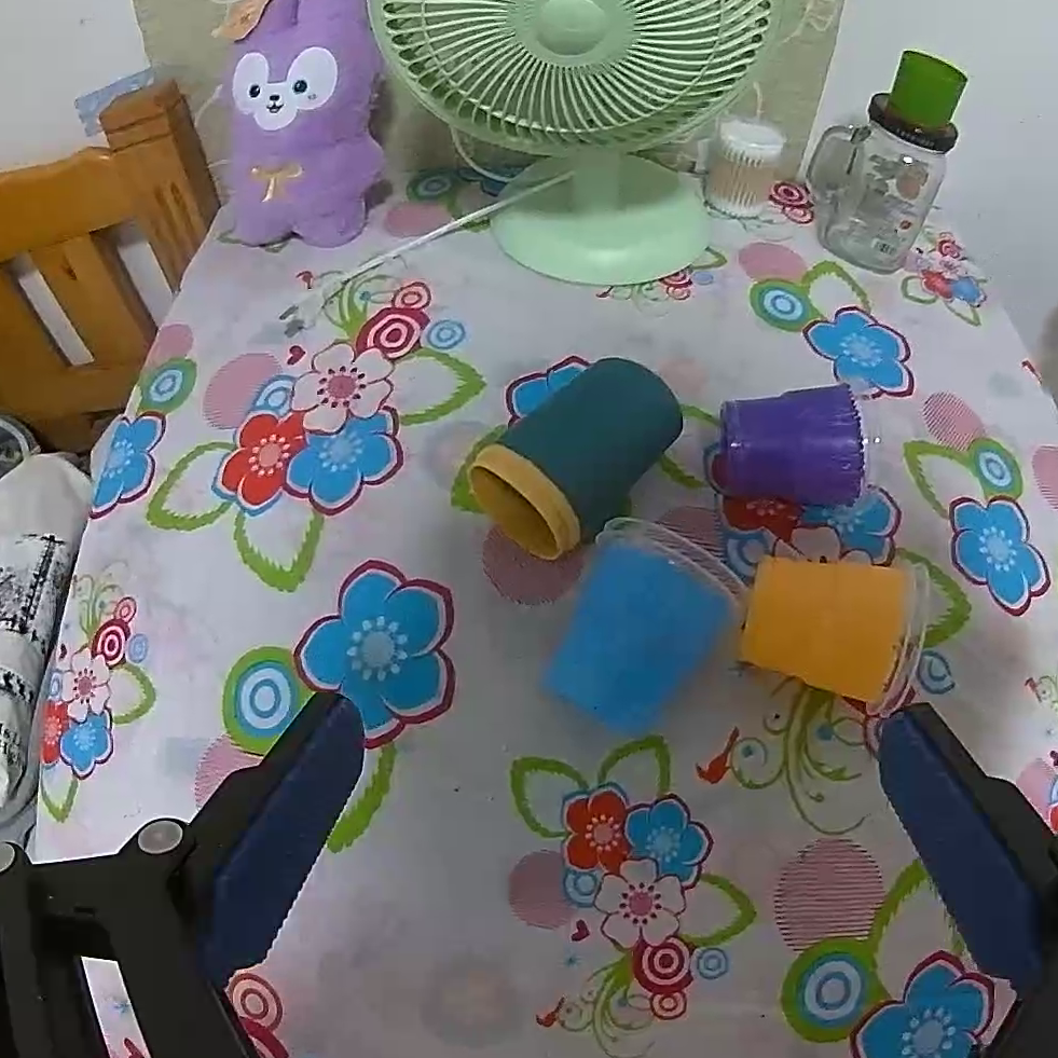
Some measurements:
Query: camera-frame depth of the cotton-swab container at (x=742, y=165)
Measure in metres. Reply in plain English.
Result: The cotton-swab container at (x=742, y=165) appears at a camera distance of 0.482 metres.
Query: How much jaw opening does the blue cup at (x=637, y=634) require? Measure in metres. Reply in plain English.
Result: The blue cup at (x=637, y=634) is roughly 0.061 metres across.
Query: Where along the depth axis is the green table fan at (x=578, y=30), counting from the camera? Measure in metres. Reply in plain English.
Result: Looking through the camera, the green table fan at (x=578, y=30) is about 0.259 metres away.
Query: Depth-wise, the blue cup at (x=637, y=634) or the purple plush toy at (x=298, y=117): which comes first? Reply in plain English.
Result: Of the blue cup at (x=637, y=634) and the purple plush toy at (x=298, y=117), the one in front from the camera's view is the blue cup.
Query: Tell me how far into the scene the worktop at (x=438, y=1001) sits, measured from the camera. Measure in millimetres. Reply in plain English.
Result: The camera sees the worktop at (x=438, y=1001) at a depth of 233 millimetres.
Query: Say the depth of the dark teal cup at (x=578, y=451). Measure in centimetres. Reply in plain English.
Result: Along the camera's viewing axis, the dark teal cup at (x=578, y=451) is 32.4 centimetres out.
